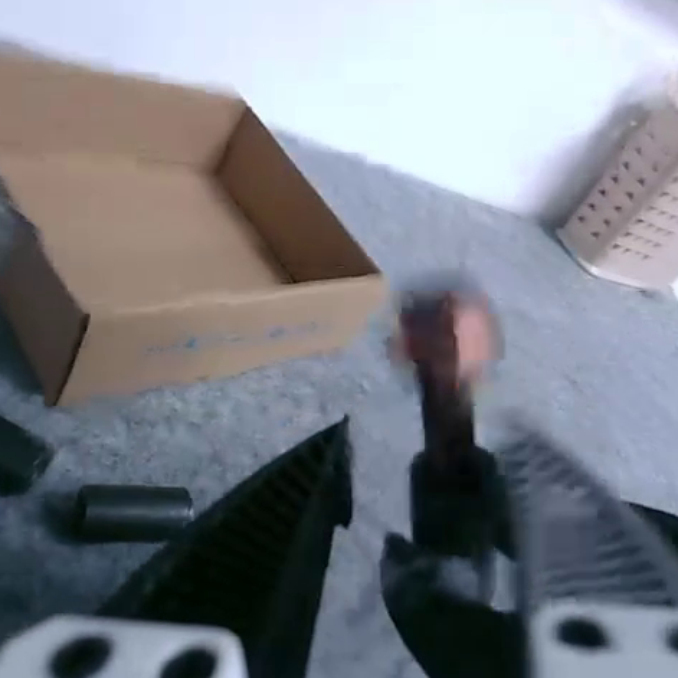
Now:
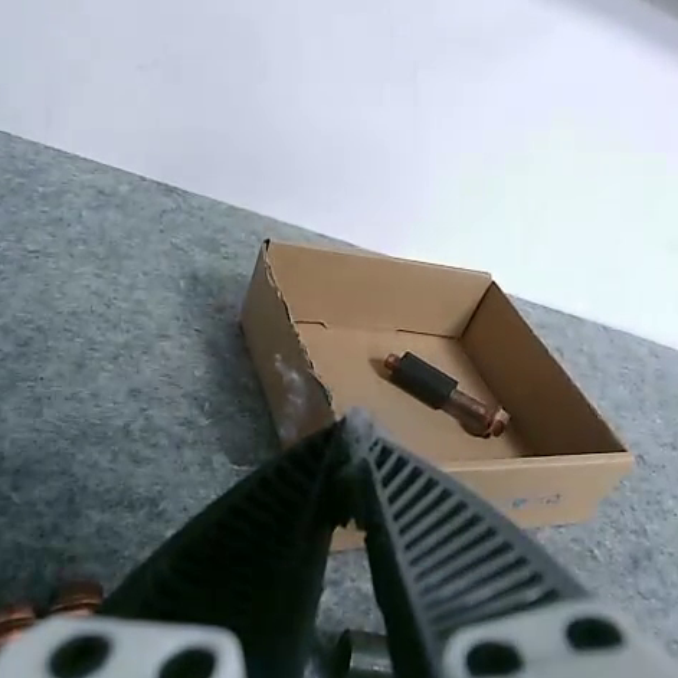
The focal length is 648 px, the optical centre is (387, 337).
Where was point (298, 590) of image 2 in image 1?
on the gripper
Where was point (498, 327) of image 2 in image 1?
[255, 157]
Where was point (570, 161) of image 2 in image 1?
out of view
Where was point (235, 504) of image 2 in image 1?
on the gripper
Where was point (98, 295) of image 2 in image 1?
out of view
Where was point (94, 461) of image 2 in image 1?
out of view
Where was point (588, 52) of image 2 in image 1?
out of view
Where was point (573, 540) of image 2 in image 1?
[335, 371]
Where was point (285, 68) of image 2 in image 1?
out of view
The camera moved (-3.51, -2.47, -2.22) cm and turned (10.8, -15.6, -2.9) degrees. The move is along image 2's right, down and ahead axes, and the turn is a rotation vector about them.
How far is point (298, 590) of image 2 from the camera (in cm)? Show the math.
Same point in image 1: it moves with the camera, so can't triangulate
Depth: about 9.3 cm
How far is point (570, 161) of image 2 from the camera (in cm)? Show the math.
Same point in image 1: out of view, so can't triangulate
Depth: about 46.8 cm
